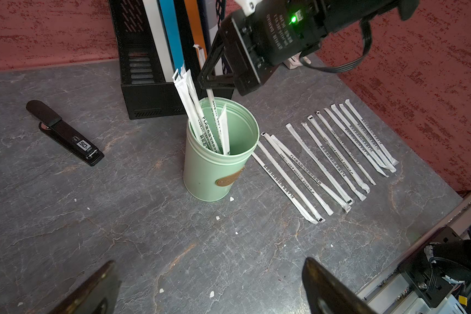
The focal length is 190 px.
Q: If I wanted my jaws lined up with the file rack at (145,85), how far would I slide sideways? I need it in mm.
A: left 131
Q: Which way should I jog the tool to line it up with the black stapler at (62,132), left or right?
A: left
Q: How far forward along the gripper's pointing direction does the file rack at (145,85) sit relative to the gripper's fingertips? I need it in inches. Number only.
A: 13.3
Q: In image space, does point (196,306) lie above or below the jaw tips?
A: below
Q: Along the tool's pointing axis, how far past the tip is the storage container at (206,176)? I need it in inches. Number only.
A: 7.3
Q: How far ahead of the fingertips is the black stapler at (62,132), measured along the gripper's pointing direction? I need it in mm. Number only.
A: 266
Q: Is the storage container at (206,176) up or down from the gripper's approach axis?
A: down
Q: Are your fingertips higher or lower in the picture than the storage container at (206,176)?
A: lower
